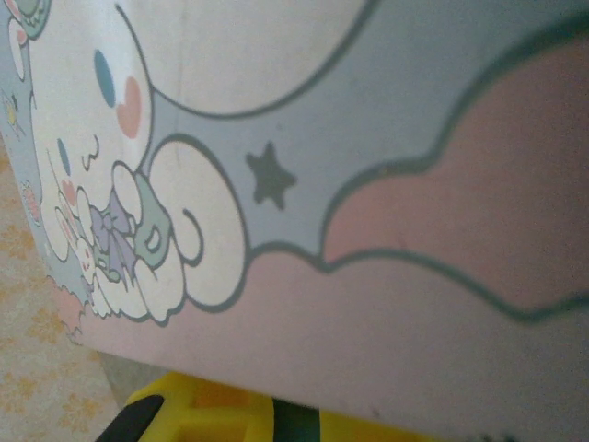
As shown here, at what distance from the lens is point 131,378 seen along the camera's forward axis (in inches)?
15.68

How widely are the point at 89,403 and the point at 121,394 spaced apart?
0.487 ft

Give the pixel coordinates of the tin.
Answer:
[368, 138]

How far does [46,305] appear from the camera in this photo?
0.57 metres

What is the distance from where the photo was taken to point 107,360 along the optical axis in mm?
467

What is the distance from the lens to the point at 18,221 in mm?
584

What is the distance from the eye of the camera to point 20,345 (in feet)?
1.74

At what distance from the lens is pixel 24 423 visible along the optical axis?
0.51m

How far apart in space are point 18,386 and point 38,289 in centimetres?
13.9

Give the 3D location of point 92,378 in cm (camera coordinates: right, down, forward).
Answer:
(-32.8, 25.5, 56.8)

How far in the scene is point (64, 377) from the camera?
548 millimetres

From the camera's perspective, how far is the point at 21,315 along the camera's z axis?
54.4 cm

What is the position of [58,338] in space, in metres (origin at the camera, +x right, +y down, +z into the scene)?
(-0.377, 0.189, 0.560)

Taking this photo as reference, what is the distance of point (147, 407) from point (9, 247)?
0.67 meters

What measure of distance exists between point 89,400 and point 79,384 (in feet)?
0.10
